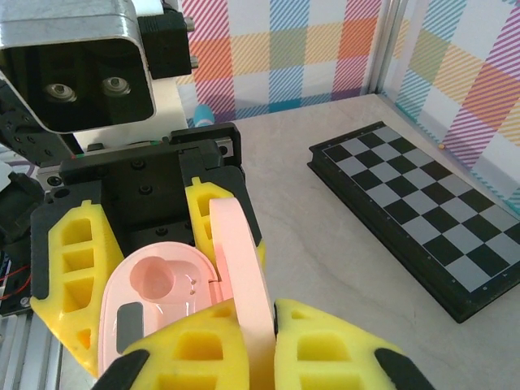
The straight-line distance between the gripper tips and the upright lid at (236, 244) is 2.6 cm.
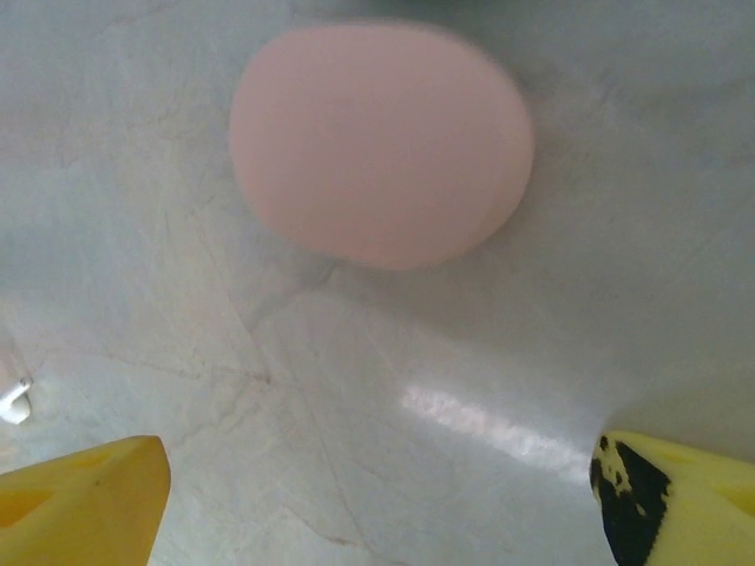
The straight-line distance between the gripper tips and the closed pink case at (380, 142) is 6.1 cm.
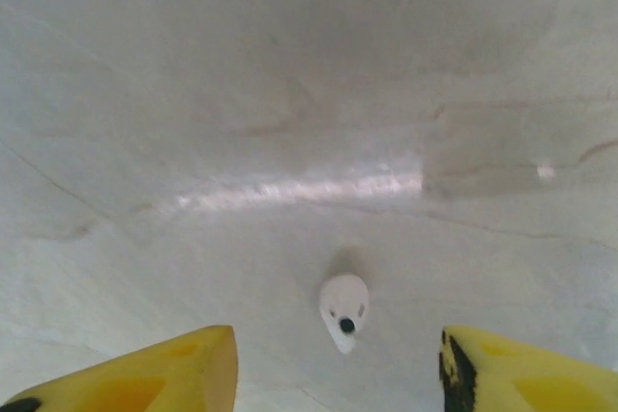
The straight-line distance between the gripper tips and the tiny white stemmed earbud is 3.2 cm.
